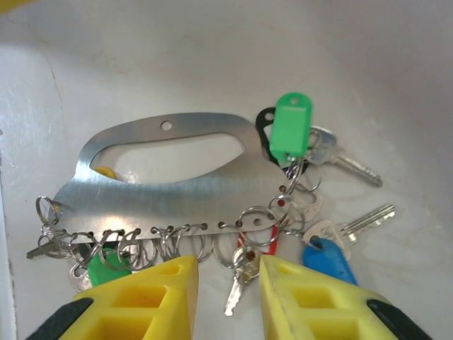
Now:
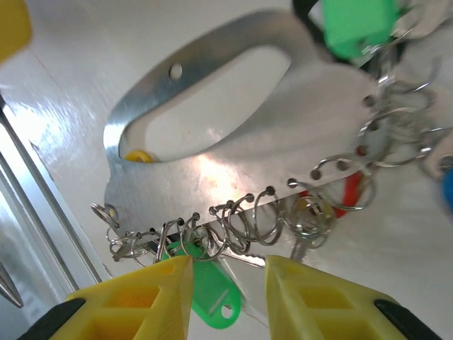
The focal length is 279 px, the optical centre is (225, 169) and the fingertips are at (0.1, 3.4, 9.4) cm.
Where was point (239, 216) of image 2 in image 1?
[172, 241]
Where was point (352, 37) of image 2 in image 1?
[283, 150]
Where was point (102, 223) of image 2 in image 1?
[33, 217]
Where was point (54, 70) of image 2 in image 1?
[62, 83]
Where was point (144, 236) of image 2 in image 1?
[81, 236]
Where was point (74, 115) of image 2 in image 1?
[60, 121]
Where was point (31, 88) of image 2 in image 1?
[30, 85]
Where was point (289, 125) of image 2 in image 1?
[232, 187]
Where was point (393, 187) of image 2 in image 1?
[286, 247]
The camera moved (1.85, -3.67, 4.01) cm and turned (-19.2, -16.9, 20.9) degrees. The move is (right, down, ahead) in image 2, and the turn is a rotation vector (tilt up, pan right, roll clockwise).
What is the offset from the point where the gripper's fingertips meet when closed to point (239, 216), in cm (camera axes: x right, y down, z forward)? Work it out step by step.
Same point in image 1: (172, 241)
Lens distortion: small
Corrected for the turn = (172, 241) rotated by (19.2, 16.9, -20.9) degrees = (266, 146)
Shift in y = 146 − 216 = -70 px
Pixels from centre = 146 − 169 = -23 px
Depth = (focal length × move down − pixels from centre × move ahead) ÷ shift = (279 × (-3.67) − (-23) × 4.01) ÷ (-70) = (-1023.93 − (-92.23)) ÷ (-70) = -931.7 ÷ (-70) = 13.3 cm
Right of the camera = (x − centre x) × depth ÷ focal length = (239 − 225) × 13.3 ÷ 279 = 0.7 cm
Down from the camera = (y − centre y) × depth ÷ focal length = (216 − 169) × 13.3 ÷ 279 = 2.2 cm
From the fingertips = (right, down, depth) − fingertips = (0.7, 2.2, 13.3) − (0.1, 3.4, 9.4) = (0.6, -1.2, 3.9) cm
Between the fingers? no
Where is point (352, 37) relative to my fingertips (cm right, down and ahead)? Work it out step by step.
Same point in image 1: (283, 150)
Lens distortion: small
Corrected for the turn = (283, 150) rotated by (19.2, 16.9, -20.9) degrees = (355, 1)
Shift in y = 1 − 37 = -36 px
Pixels from centre = 1 − 169 = -168 px
Depth = (focal length × move down − pixels from centre × move ahead) ÷ shift = (279 × (-3.67) − (-168) × 4.01) ÷ (-36) = (-1023.93 − (-673.68)) ÷ (-36) = -350.25 ÷ (-36) = 9.7 cm
Right of the camera = (x − centre x) × depth ÷ focal length = (352 − 225) × 9.7 ÷ 279 = 4.4 cm
Down from the camera = (y − centre y) × depth ÷ focal length = (37 − 169) × 9.7 ÷ 279 = -4.6 cm
From the fingertips = (right, down, depth) − fingertips = (4.4, -4.6, 9.7) − (0.1, 3.4, 9.4) = (4.3, -8.0, 0.3) cm
Between the fingers? no
